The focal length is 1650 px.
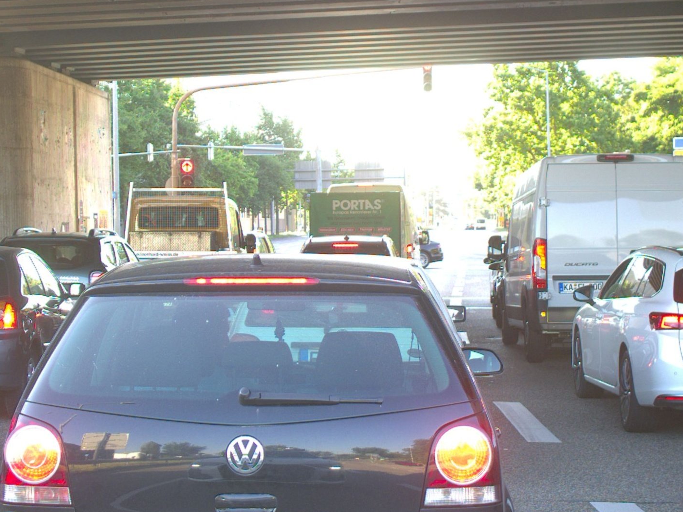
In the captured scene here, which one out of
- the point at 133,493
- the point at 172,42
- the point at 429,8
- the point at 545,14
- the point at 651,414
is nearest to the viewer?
the point at 133,493

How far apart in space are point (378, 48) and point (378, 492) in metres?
28.3

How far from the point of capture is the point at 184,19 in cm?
2758

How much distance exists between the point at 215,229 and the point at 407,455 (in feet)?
80.9

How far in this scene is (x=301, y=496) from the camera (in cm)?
463

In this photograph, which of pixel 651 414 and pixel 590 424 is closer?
pixel 651 414

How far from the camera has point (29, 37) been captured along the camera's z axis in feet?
102

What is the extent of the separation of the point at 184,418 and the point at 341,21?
25.7 meters

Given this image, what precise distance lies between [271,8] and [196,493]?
2211cm

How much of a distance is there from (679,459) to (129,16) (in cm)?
1671

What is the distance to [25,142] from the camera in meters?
30.4

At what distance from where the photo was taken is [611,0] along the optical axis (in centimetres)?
2608

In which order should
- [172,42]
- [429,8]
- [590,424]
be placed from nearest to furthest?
1. [590,424]
2. [429,8]
3. [172,42]

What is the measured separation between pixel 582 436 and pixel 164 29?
62.9 feet

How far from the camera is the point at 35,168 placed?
30547 mm

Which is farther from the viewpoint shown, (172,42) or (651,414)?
(172,42)

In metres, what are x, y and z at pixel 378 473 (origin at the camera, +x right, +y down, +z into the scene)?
(0.11, 0.61, 4.68)

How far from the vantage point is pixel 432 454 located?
4.70 metres

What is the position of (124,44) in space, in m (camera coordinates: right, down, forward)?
(-4.04, -3.91, 30.65)

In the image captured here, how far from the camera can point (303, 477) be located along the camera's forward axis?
184 inches

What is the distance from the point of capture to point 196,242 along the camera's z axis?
2827 cm

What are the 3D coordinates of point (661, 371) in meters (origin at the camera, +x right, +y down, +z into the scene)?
(2.40, 0.86, 12.41)
